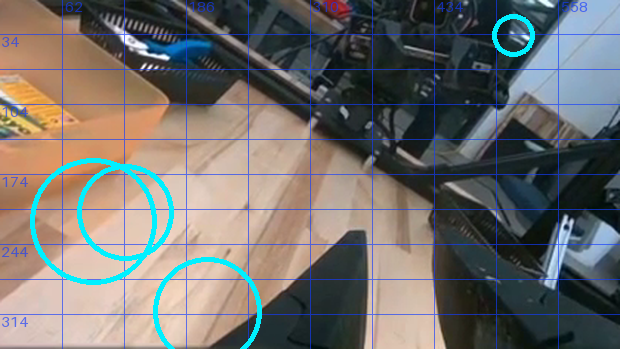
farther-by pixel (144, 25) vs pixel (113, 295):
29.2 cm
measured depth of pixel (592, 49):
362.0 cm
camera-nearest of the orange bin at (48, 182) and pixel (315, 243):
the orange bin at (48, 182)
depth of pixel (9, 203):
31.1 cm
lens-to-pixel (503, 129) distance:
387.9 cm
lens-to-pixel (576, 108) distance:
378.8 cm
